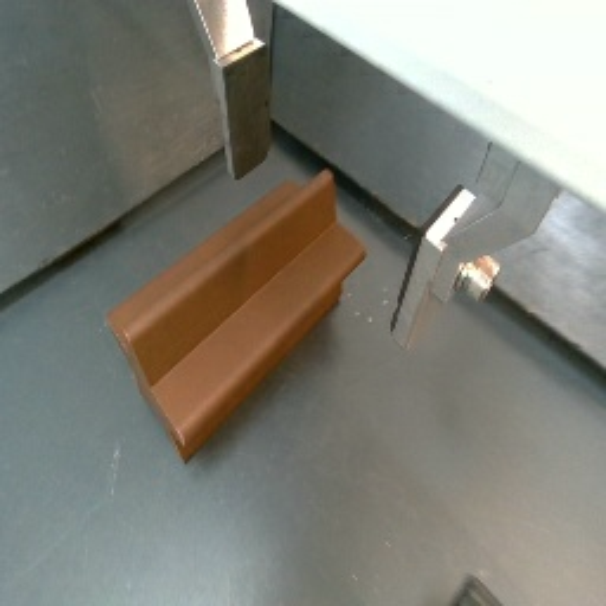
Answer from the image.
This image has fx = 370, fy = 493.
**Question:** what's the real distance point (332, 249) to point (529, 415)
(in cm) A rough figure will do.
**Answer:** Roughly 11 centimeters.

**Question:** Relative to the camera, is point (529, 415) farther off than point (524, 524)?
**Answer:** yep

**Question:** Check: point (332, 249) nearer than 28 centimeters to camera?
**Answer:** yep

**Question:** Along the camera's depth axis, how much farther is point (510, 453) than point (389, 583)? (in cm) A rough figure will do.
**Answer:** Roughly 3 centimeters farther from the camera.

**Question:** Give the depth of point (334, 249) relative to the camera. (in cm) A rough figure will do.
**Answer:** The camera is 17 centimeters from point (334, 249).

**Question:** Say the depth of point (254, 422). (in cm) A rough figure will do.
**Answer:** 16 centimeters, roughly.

